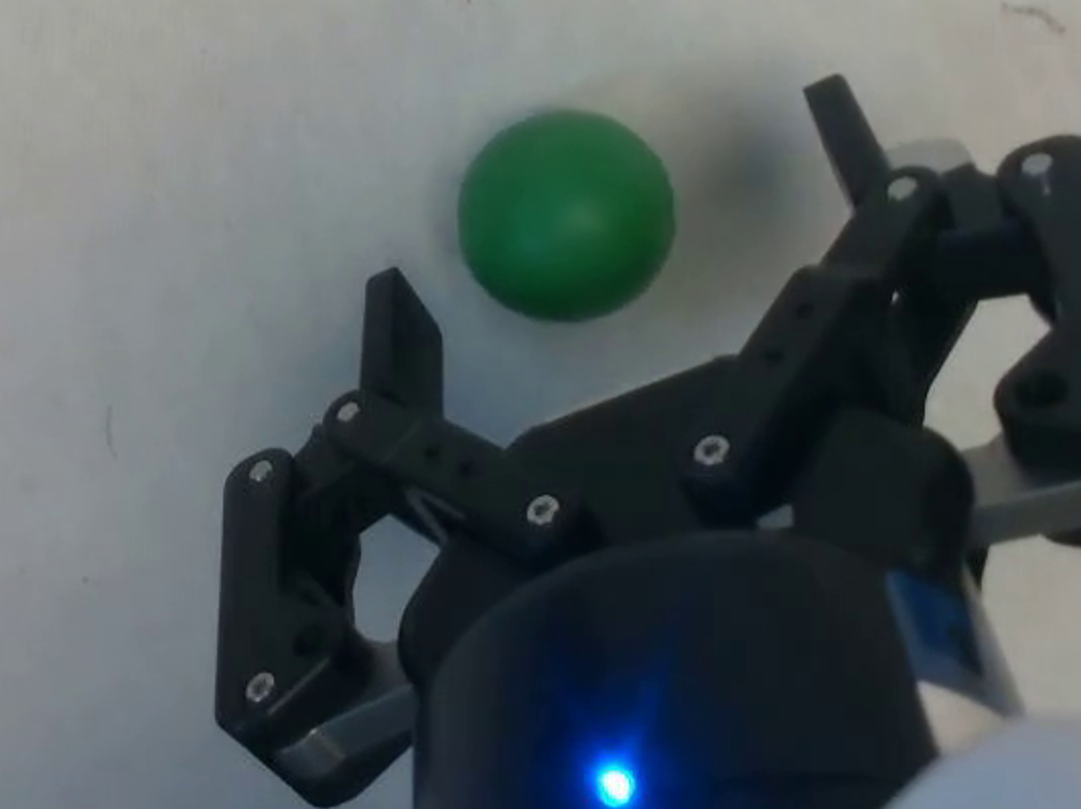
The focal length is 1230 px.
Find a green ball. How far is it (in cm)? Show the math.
Pixel: (566, 213)
Opposite edges: (459, 215), (674, 215)
Span in the image = 674 - 459 = 215 px
Real span ≈ 4.3 cm
Depth = focal length × real span / span in the image = 1230 × 4.3 / 215 = 24.6 cm
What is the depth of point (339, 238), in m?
0.282
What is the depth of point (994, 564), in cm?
34.8
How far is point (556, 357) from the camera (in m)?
0.304
